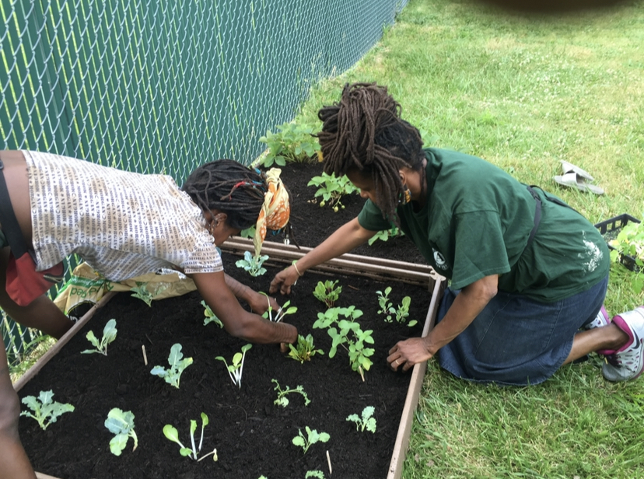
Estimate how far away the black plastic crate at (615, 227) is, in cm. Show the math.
Opposite edges: (599, 222), (633, 270)
True size ~ 36.8 cm
Apparent size = sqrt((633 - 599)**2 + (270 - 222)**2) = 59 px
Focal length ~ 530 px
Distance from the camera = focal length * true size / apparent size = 530 * 36.8 / 59 = 330.6 cm
